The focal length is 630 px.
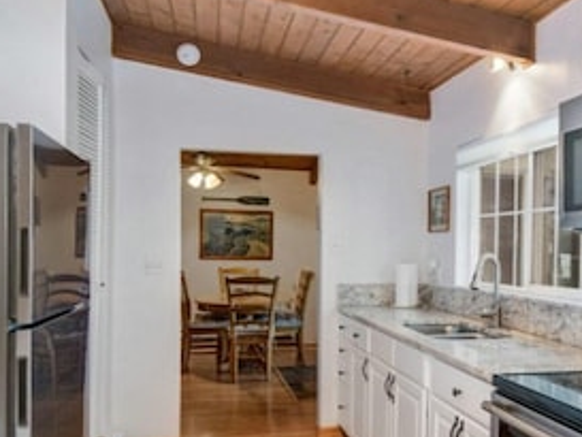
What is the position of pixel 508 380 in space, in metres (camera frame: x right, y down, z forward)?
(0.65, 0.48, 1.76)

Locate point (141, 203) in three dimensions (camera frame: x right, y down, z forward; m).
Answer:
(-0.92, -0.08, 4.21)

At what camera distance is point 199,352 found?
7.40m

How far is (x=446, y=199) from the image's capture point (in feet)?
13.1

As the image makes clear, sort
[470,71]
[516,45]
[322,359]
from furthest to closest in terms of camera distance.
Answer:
1. [322,359]
2. [470,71]
3. [516,45]

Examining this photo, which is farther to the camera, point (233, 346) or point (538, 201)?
point (233, 346)

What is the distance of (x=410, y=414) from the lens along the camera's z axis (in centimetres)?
268

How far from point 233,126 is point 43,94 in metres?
1.73

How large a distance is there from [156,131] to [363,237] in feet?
5.01

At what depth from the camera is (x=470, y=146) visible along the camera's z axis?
3668 millimetres

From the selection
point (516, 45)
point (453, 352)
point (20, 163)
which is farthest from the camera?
point (516, 45)

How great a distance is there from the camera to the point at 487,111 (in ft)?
11.2

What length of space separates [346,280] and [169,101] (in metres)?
1.65

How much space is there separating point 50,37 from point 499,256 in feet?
7.88

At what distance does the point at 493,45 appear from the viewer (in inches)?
113

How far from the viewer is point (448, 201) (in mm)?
3960

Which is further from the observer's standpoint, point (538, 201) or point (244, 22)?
point (244, 22)

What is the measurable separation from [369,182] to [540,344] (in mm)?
2126

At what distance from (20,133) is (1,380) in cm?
66

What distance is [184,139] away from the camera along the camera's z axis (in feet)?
14.1

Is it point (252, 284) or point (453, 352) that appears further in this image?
point (252, 284)

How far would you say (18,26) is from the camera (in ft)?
9.06

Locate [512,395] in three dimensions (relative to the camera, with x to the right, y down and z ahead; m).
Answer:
(0.65, 0.51, 1.72)
